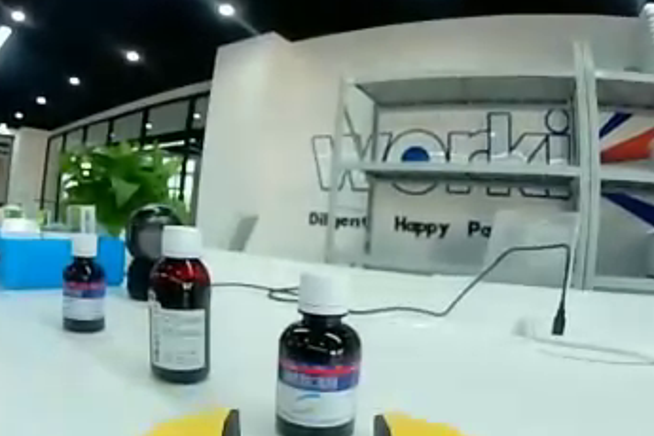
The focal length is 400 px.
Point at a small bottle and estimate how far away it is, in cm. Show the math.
Pixel: (319, 347)
Opposite edges: (278, 357), (358, 361)
Size in the image = √((358 − 278)² + (361 − 357)²) = 80 px
Real size ≈ 4.3 cm
Distance = focal length × real size / size in the image = 400 × 4.3 / 80 = 21.5 cm
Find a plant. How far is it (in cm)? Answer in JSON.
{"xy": [118, 181], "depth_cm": 81.3}
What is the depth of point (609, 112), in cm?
214.7
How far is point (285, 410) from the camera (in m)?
0.204
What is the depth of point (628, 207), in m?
1.988
